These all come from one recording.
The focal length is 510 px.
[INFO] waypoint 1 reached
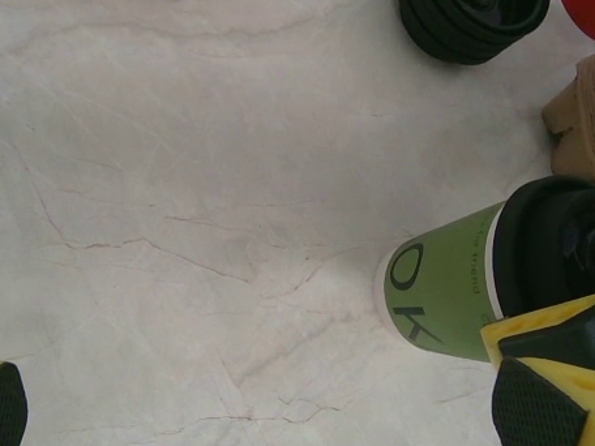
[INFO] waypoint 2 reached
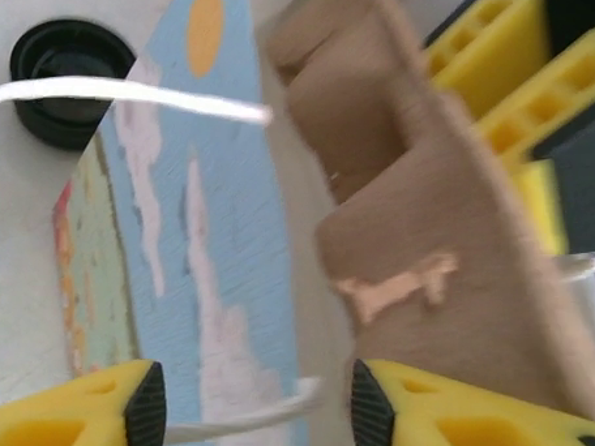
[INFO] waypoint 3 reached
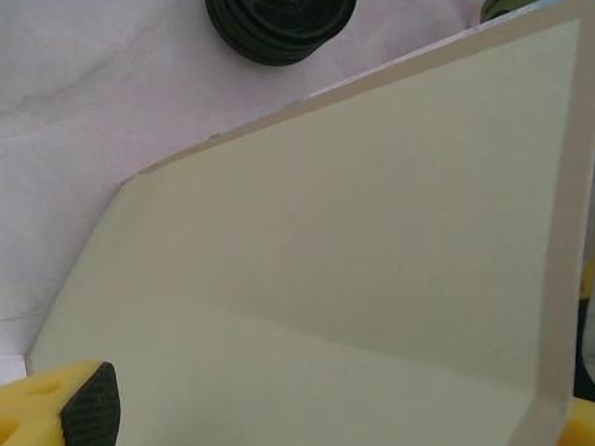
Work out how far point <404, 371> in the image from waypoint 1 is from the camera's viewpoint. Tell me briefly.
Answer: It's about 30.5 centimetres away.
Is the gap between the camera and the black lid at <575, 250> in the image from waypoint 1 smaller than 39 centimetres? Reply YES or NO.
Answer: YES
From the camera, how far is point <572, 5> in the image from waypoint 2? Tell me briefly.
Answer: 15.2 centimetres or so.
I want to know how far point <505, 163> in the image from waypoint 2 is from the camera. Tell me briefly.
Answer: The camera is 12.7 centimetres from point <505, 163> in the image from waypoint 2.
